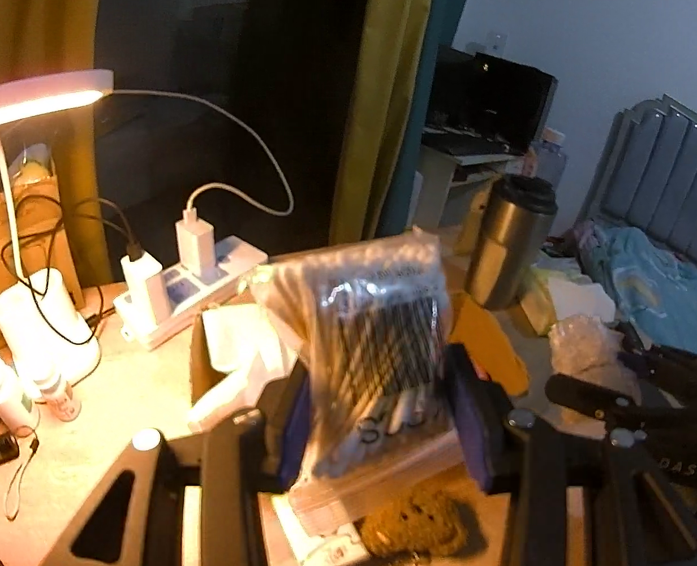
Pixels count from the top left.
the wooden desk seen at [118, 398] observed depth ... 0.25 m
the surface at [583, 63] depth ... 1.29 m
range to the surface at [278, 300] ... 0.10 m
sensor-to-surface at [314, 516] distance ... 0.10 m
distance from the surface at [583, 63] to the wooden desk seen at [118, 398] ... 2.23 m
Distance (the surface at [278, 300], the surface at [314, 516]) ... 0.08 m
depth diff the surface at [414, 60] - the surface at [496, 506] ... 0.58 m
